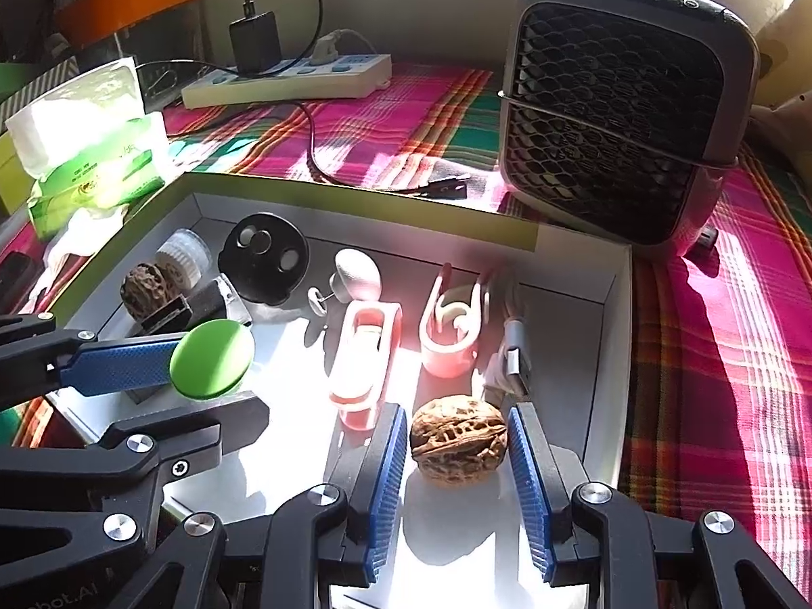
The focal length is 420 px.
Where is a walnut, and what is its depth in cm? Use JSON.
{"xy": [458, 441], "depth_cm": 11.4}
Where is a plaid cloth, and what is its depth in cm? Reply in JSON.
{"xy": [800, 441], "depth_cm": 13.1}
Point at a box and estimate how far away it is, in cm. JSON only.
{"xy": [458, 584], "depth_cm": 10.6}
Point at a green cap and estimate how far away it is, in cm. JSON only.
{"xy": [210, 362], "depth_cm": 12.0}
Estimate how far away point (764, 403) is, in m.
0.14
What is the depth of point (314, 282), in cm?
18.6
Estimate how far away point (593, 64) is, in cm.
14.6
